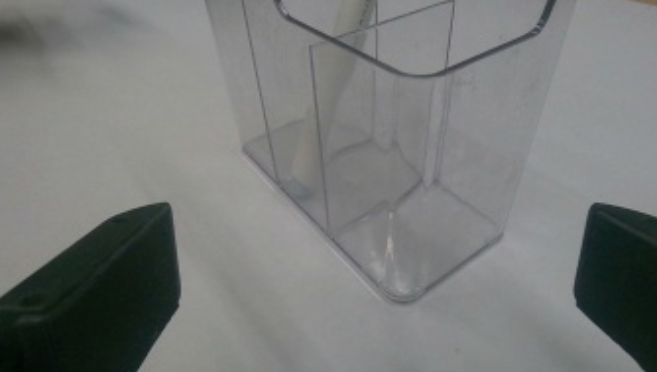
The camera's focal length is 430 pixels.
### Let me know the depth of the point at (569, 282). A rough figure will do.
0.15 m

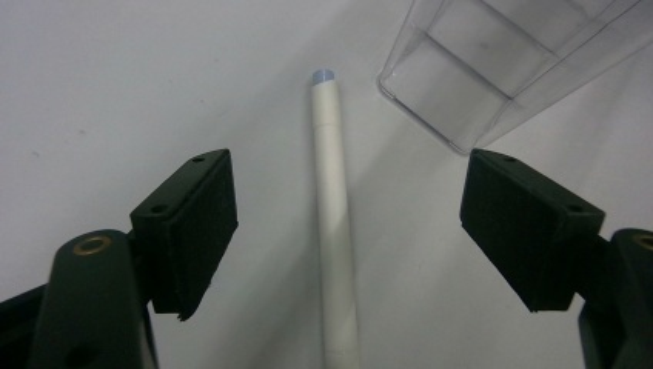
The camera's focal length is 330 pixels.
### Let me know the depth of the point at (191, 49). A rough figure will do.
0.16 m

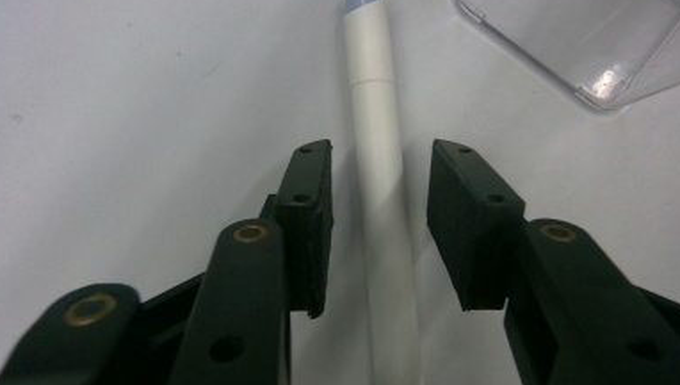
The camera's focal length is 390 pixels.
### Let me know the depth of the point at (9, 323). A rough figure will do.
0.12 m

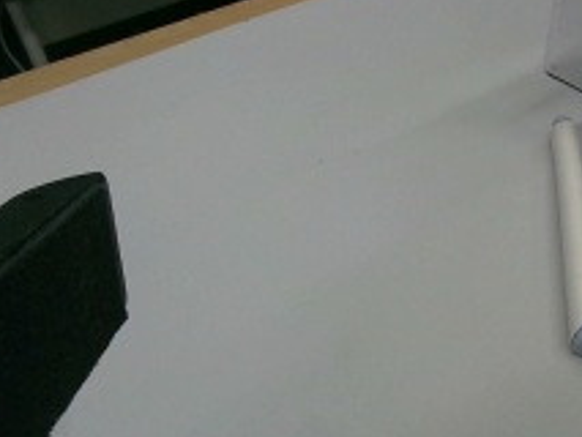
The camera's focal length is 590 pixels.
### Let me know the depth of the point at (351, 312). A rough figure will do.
0.23 m

